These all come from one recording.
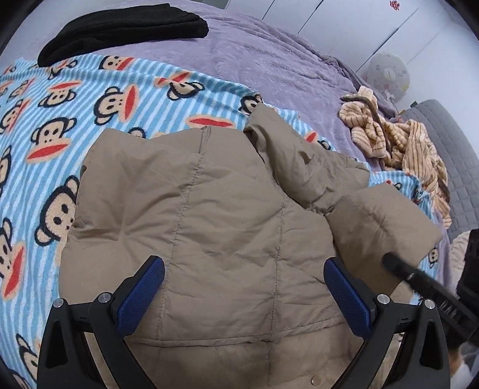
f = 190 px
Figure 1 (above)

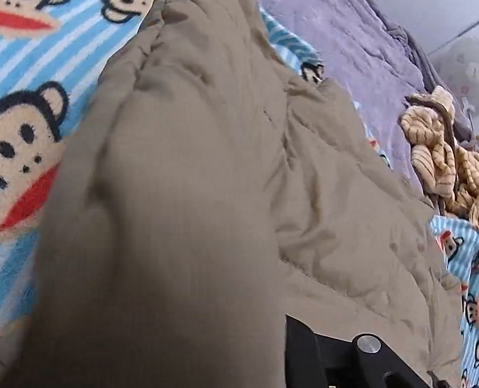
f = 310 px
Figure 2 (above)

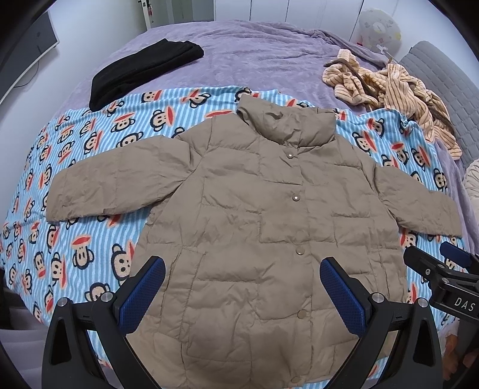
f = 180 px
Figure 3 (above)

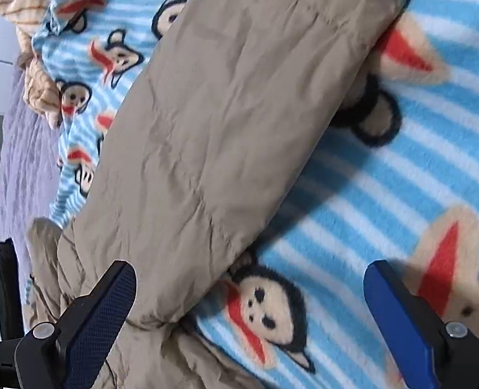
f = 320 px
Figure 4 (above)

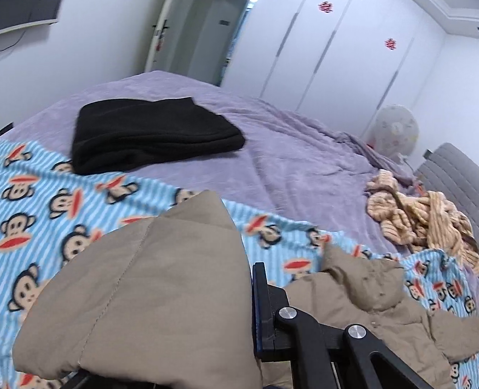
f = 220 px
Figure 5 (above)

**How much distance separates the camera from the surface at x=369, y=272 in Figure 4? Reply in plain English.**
The surface at x=369, y=272 in Figure 4 sits about 10.4 centimeters away.

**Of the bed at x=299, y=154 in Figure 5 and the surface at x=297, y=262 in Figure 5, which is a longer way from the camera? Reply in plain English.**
The more distant is the bed at x=299, y=154 in Figure 5.

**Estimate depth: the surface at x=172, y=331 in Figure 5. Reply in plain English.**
About 5.9 centimeters.

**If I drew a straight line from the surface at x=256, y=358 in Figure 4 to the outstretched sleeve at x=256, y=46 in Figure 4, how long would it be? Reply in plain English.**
Best guess: 17.8 centimeters.

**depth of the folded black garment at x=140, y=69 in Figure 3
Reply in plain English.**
Maybe 44.3 centimeters.

